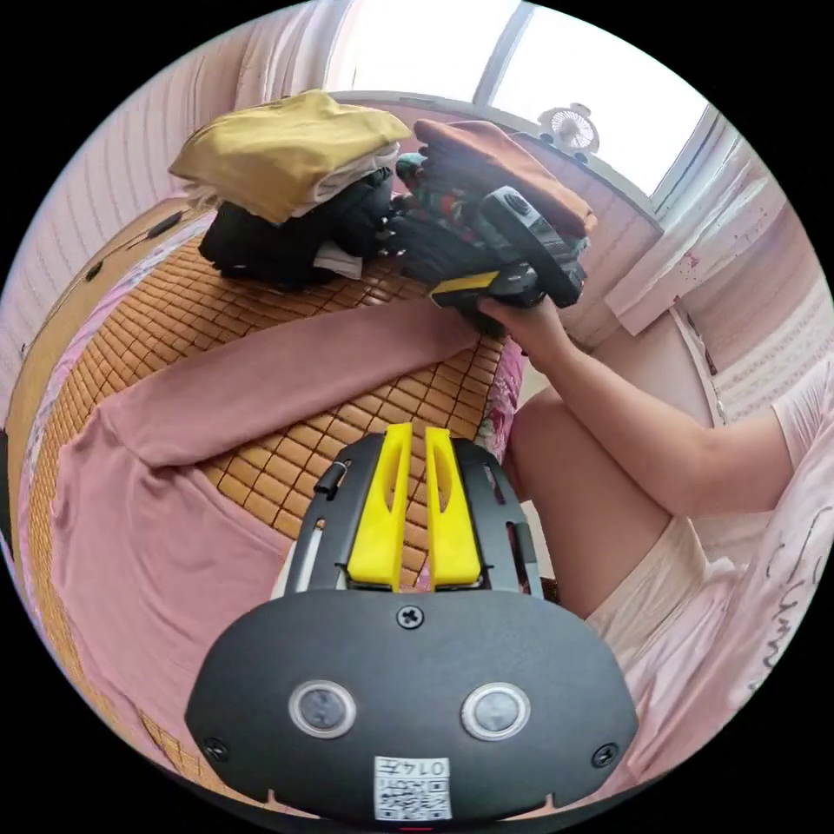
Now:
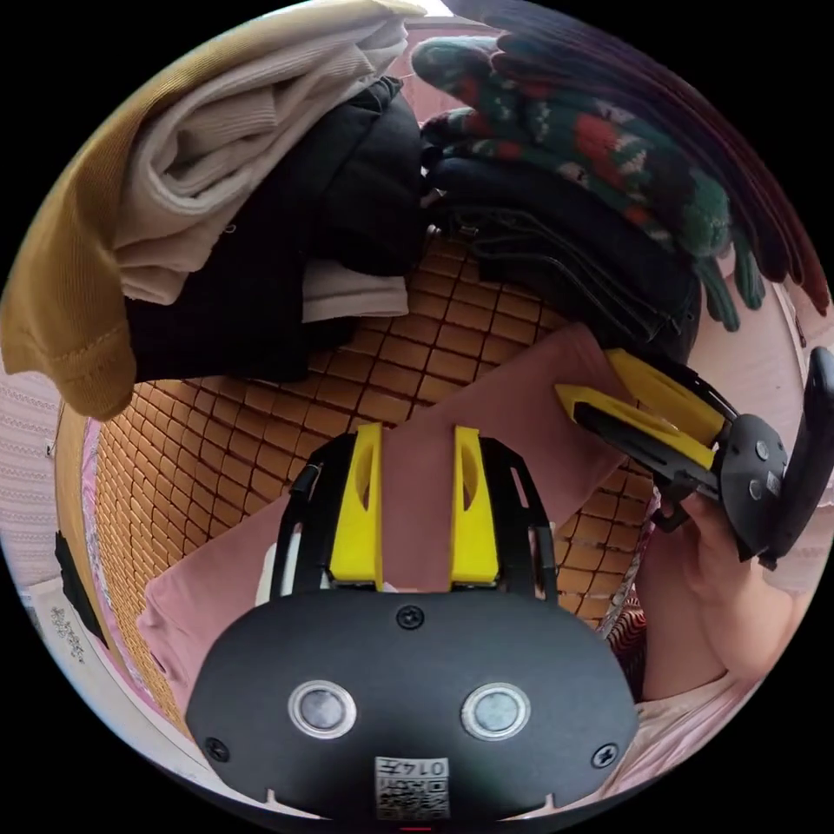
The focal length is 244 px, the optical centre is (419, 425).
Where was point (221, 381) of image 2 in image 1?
[248, 288]
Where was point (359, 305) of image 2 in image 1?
[338, 266]
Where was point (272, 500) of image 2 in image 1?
[258, 337]
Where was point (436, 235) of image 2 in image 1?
[384, 255]
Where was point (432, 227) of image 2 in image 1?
[383, 251]
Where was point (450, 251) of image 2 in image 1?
[388, 262]
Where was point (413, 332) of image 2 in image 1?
[359, 287]
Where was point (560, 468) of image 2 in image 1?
[420, 344]
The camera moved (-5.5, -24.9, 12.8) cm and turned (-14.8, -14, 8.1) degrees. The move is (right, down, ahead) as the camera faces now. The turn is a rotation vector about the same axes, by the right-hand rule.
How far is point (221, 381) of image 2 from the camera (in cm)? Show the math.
Same point in image 1: (248, 288)
Lens distortion: too large to triangulate
Depth by eye: about 21.4 cm
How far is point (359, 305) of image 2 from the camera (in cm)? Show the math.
Same point in image 1: (338, 266)
Lens distortion: too large to triangulate
Depth by eye: about 17.8 cm
